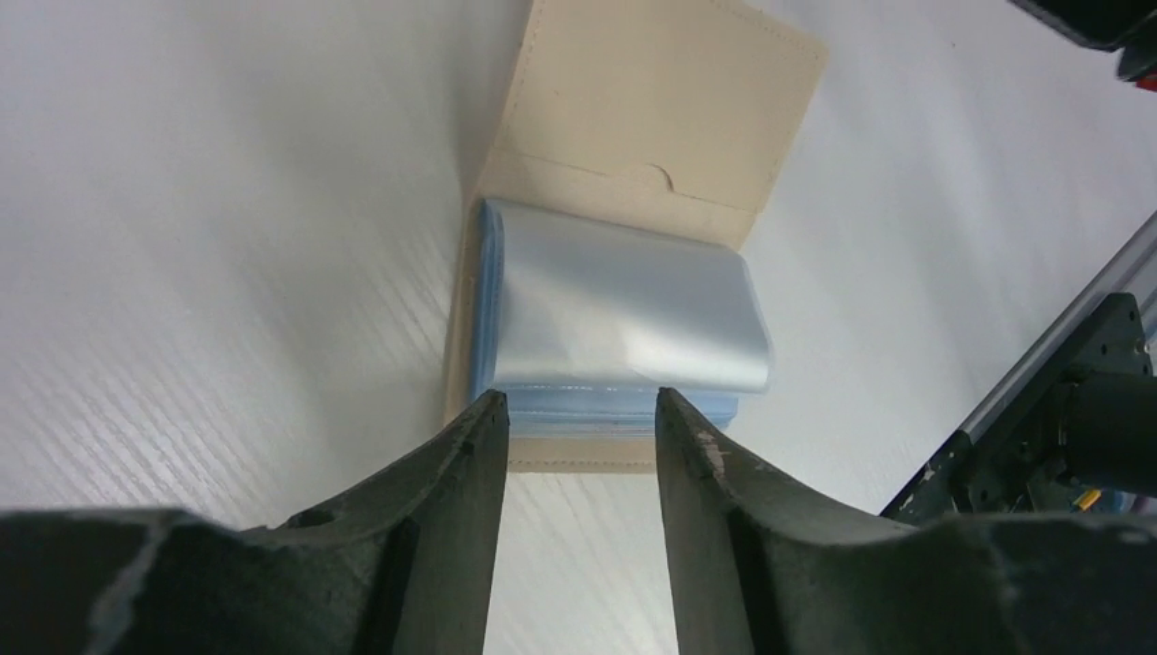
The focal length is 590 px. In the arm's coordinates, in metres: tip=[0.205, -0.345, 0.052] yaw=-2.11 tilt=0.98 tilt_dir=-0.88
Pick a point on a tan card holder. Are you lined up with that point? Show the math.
Tan card holder: pixel (665, 85)
Spot straight below the gripper: (545, 395)
Gap right in the picture: about 0.032 m
Gap up in the picture: about 0.090 m
Picture right, in the arm's axes = (cos(yaw), sin(yaw)) = (cos(-2.11), sin(-2.11)) = (-0.513, -0.858)
Picture up, in the arm's axes = (-sin(yaw), cos(yaw)) = (0.858, -0.513)
Move = gap right * picture right + gap up * picture up = 0.032 * (-0.513, -0.858) + 0.090 * (0.858, -0.513) = (0.061, -0.074) m
Goal = tip + move = (0.205, -0.345) + (0.061, -0.074) = (0.266, -0.419) m
Length of the move = sqrt(0.061^2 + (-0.074)^2) = 0.096 m
Lined up (within 0.02 m)? 0.096 >= 0.02, so no
